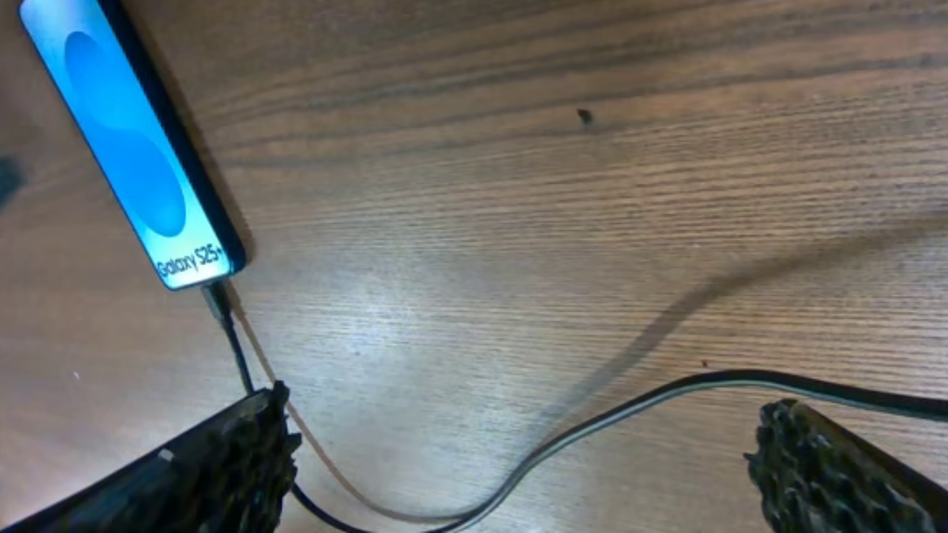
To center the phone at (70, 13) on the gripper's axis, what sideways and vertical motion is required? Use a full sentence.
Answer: To center the phone at (70, 13) on the tool axis, the gripper moves 21.1 cm to the left and 4.8 cm up.
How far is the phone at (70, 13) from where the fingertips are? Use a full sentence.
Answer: The separation between the fingertips and the phone at (70, 13) measures 29.5 cm.
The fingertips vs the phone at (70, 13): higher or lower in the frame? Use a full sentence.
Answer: The fingertips are lower in the frame.
